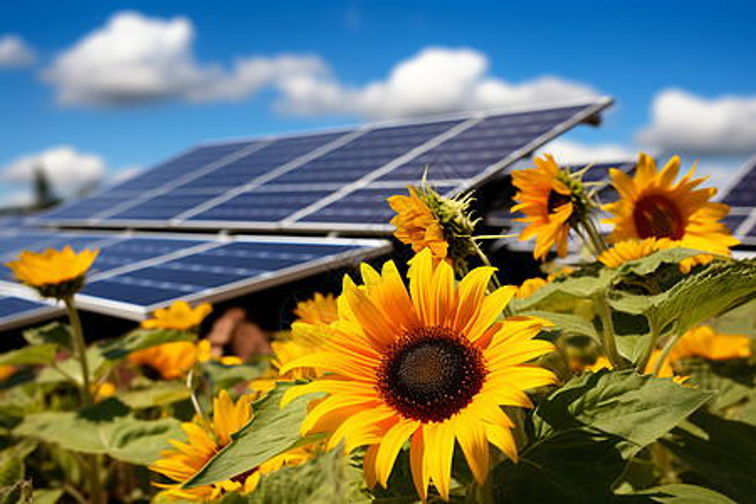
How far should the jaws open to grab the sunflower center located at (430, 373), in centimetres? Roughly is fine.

Approx. 6 cm

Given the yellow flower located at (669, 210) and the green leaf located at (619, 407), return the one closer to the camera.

The green leaf

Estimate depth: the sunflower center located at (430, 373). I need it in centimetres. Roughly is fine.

Approx. 65 cm

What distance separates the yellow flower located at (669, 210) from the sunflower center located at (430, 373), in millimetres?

Approx. 334 mm

